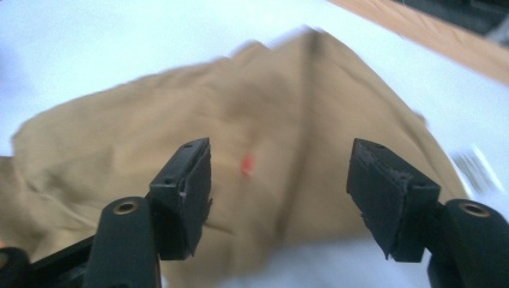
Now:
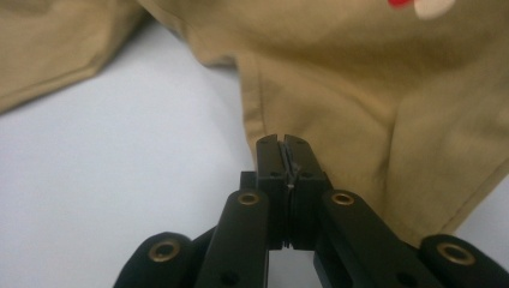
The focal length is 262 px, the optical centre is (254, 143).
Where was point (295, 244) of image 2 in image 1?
on the gripper
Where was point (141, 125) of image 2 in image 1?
out of view
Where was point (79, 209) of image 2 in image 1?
out of view
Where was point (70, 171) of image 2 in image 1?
out of view
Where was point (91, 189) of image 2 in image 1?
out of view
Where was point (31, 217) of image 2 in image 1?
out of view
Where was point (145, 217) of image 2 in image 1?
out of view
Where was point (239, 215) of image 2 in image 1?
on the gripper
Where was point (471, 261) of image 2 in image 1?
on the gripper
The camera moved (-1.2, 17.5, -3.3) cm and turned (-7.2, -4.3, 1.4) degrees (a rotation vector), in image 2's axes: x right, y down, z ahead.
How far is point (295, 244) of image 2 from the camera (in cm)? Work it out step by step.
In image 1: it moves with the camera, so can't triangulate
Depth ≈ 7.8 cm
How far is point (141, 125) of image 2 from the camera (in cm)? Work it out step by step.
In image 1: out of view, so can't triangulate
Depth ≈ 14.8 cm
